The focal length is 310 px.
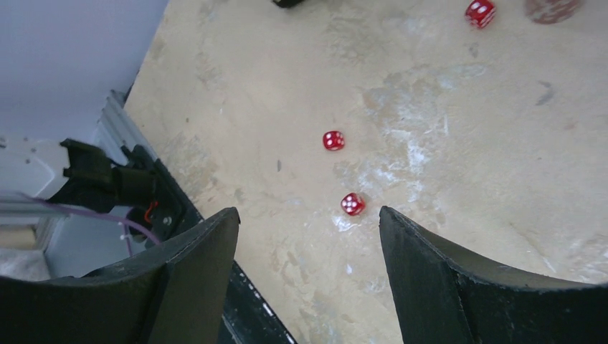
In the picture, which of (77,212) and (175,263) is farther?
(77,212)

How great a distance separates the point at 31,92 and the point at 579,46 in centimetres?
81.3

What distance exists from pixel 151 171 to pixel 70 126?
0.293 meters

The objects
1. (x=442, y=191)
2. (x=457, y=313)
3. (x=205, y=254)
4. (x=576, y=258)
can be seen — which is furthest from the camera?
(x=442, y=191)

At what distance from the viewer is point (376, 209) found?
31.1cm

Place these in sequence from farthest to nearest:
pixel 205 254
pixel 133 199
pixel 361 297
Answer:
pixel 133 199
pixel 361 297
pixel 205 254

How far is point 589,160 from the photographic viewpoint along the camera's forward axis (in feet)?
0.732

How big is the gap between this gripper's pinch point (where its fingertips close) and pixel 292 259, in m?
0.226

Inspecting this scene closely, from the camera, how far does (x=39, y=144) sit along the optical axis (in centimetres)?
37.5

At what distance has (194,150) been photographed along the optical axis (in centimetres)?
49.2

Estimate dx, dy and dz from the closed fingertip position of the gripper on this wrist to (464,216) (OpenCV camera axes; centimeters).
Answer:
(13.5, 0.8, 11.7)

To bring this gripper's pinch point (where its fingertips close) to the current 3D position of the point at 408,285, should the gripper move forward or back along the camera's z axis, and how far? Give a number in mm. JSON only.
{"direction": "back", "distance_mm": 40}

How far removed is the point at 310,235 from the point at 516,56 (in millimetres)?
257

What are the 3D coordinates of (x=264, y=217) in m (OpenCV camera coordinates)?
(-0.057, 0.052, 0.393)

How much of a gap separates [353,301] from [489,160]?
7.24 inches

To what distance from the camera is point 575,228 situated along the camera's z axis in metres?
0.223

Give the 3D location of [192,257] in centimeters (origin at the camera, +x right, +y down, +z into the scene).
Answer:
(-3.4, 2.4, 9.0)

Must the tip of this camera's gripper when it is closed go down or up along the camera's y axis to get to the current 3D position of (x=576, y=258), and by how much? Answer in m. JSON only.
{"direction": "down", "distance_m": 0.033}

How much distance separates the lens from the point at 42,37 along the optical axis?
54.9cm

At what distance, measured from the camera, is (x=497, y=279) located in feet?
0.221

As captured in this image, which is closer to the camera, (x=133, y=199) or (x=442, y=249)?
(x=442, y=249)

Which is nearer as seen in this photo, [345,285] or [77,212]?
[345,285]

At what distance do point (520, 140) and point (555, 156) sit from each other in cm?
2.6

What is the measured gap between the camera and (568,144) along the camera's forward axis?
0.230 metres

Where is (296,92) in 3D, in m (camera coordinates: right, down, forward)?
(-0.016, -0.104, 0.385)

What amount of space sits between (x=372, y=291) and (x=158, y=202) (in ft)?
1.251

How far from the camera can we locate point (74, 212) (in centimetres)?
65.0
